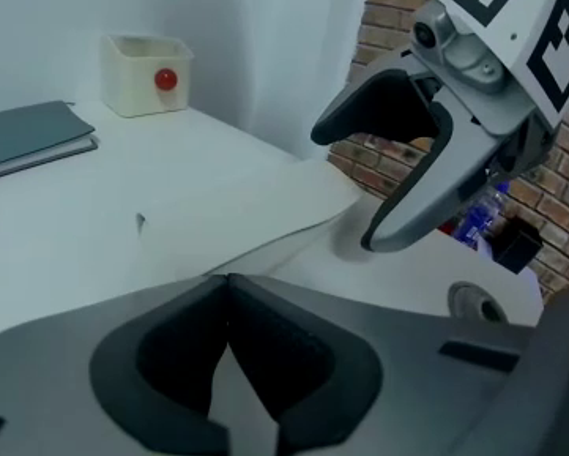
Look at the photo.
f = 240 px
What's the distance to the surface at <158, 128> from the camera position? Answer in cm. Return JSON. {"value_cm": 25.2}
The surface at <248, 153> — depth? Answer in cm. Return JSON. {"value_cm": 26.6}
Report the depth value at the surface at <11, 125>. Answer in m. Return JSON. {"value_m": 0.136}
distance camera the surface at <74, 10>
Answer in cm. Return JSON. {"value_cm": 14.6}
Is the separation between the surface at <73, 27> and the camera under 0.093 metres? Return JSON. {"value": false}
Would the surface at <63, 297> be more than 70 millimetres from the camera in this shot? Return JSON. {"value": true}
